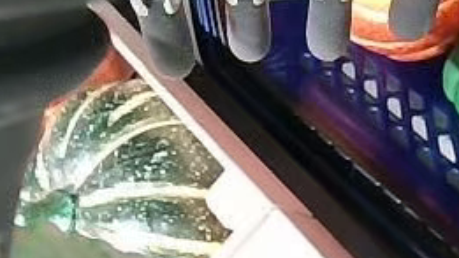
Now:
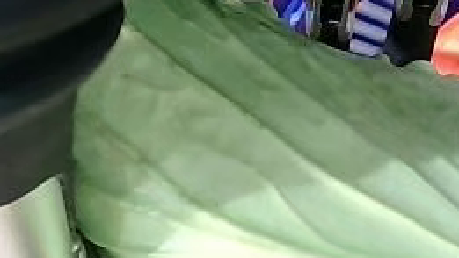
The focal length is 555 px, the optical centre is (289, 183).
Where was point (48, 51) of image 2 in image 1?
on the gripper
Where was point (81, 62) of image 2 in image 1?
on the gripper
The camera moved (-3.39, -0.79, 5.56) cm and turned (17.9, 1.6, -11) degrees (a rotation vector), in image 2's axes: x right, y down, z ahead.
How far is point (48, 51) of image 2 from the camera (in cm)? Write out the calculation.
Same point in image 1: it moves with the camera, so can't triangulate
Depth ≈ 5.6 cm
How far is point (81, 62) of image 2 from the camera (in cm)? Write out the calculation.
Same point in image 1: it moves with the camera, so can't triangulate
Depth ≈ 6.0 cm
